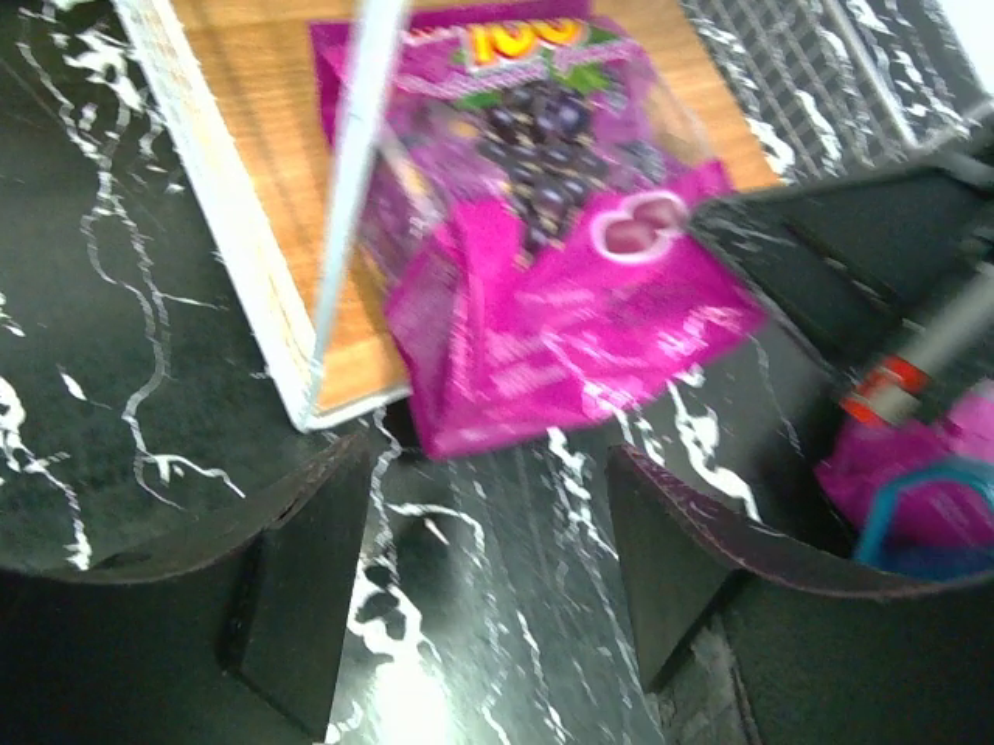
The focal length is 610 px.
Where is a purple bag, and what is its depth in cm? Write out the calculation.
Pixel: (544, 171)
Edges: (370, 265), (717, 161)
Size in pixels = sqrt((717 - 370)^2 + (265 - 161)^2) = 362 px
Physical size: about 13.3 cm
Depth = focal length * physical size / size in pixels = 610 * 13.3 / 362 = 22.4 cm
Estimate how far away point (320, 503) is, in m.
0.103
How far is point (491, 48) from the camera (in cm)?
21.8
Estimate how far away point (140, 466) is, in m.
0.210
